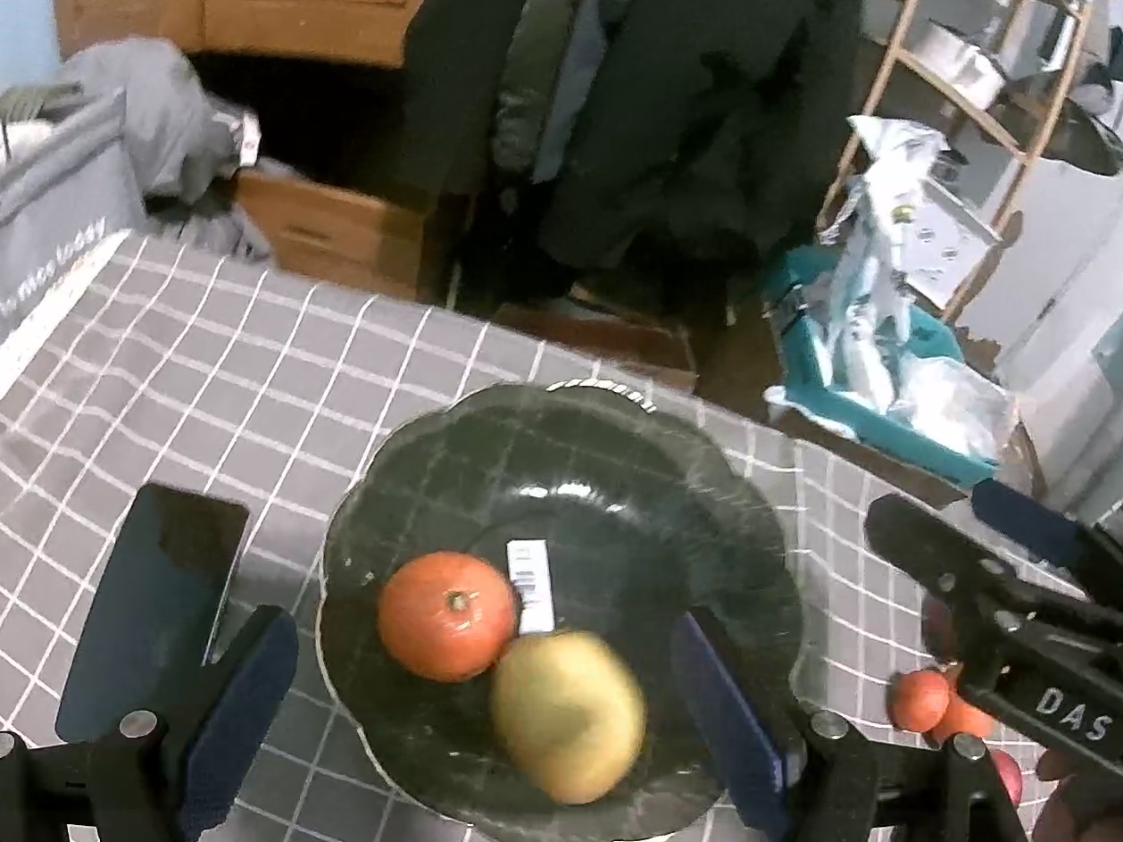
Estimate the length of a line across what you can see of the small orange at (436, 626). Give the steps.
Actual size ≈ 6.0 cm
Edge pixels: (408, 669), (481, 560)
Size in pixels = √((481 - 408)² + (669 - 560)²) = 131 px
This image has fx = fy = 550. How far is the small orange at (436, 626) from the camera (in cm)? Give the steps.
Depth = focal length · actual size / size in pixels = 550 · 6.0 / 131 = 25.2 cm
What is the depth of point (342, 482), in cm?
31.1
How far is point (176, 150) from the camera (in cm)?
50.5
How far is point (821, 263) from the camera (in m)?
0.571
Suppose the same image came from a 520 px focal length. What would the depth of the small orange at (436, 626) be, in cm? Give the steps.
Depth = focal length · actual size / size in pixels = 520 · 6.0 / 131 = 23.8 cm
